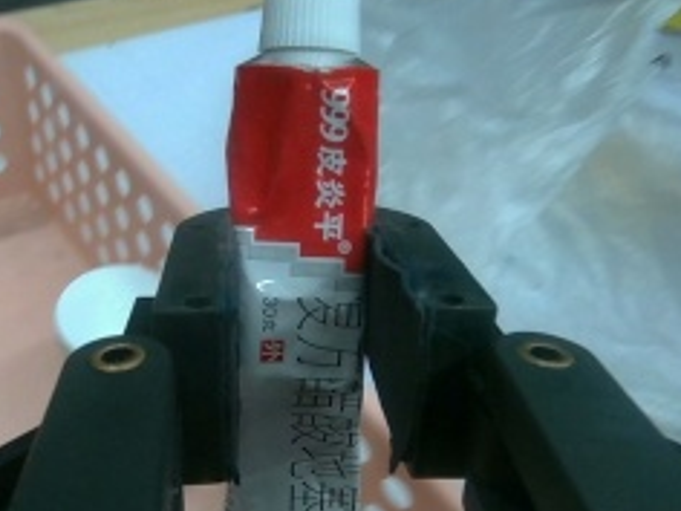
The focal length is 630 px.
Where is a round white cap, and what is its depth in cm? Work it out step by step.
Location: (310, 18)
Edge pixels: (266, 5), (359, 5)
Size in the image = 359 − 266 = 93 px
True size ≈ 1.6 cm
Distance = focal length × true size / size in the image = 630 × 1.6 / 93 = 10.8 cm
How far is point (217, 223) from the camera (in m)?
0.105
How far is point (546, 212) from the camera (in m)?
0.342
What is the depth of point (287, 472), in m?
0.100
